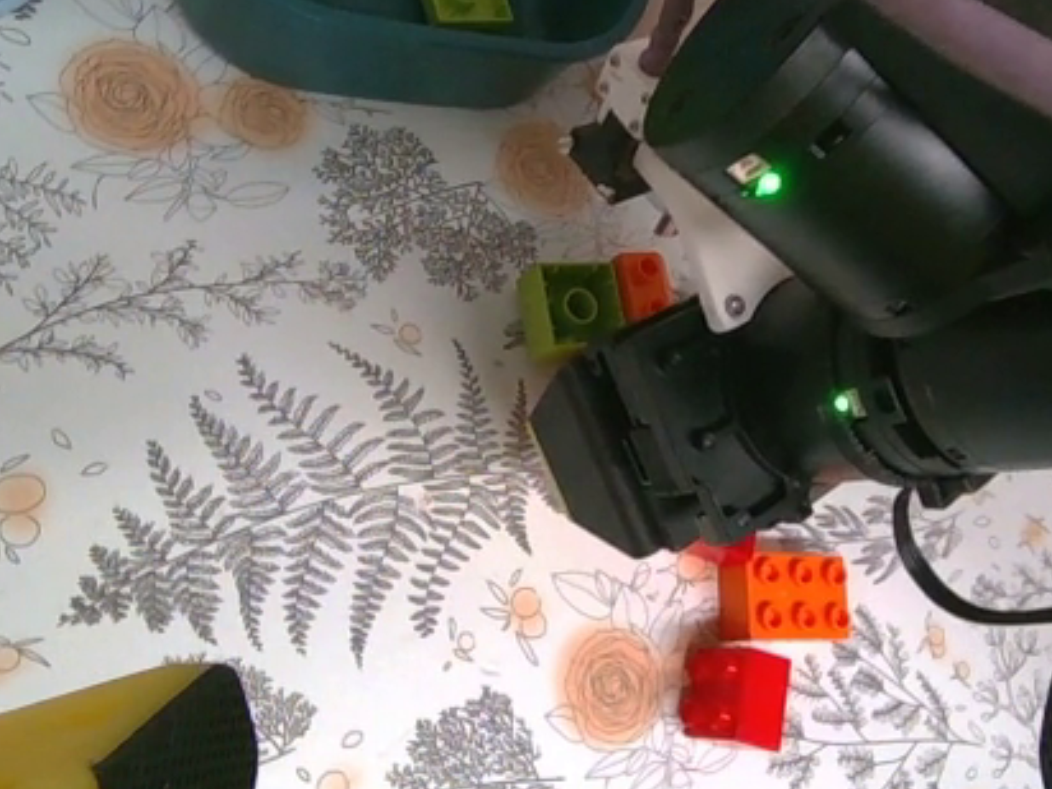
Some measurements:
### I'm curious how wide the orange lego seen at 780,596 is. (Unit: inches)
~1.2 inches

### Work out how far the orange lego seen at 780,596 is from the camera's viewpoint. (Unit: inches)
~14.5 inches

